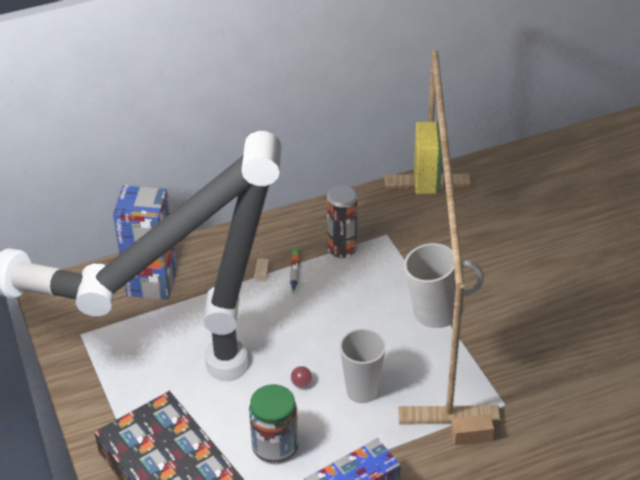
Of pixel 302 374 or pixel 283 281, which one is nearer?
pixel 302 374

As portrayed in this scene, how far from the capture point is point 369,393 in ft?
6.981

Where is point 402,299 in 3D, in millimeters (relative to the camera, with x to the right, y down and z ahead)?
(142, 103, 2307)

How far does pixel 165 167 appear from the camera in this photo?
2522 millimetres

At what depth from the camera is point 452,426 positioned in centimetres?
208.9

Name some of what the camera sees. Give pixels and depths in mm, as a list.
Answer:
- jar [273,423]: 1993 mm
- sponge [427,158]: 2188 mm

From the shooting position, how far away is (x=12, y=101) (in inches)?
90.22

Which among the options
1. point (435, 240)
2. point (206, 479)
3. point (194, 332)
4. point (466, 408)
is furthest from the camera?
point (435, 240)

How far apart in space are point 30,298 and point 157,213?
0.311 meters

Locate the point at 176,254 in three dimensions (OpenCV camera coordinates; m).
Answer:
(-0.257, 0.026, 2.396)

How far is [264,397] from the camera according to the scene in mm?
2014

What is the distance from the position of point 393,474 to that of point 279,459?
18.7 centimetres

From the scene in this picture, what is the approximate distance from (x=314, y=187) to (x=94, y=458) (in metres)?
0.845

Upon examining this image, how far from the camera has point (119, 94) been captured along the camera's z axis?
236.9cm

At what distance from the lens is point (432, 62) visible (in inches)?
91.13

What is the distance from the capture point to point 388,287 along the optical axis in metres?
2.328

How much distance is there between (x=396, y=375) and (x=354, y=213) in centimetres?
30.2

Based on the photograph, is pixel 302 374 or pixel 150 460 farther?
pixel 302 374
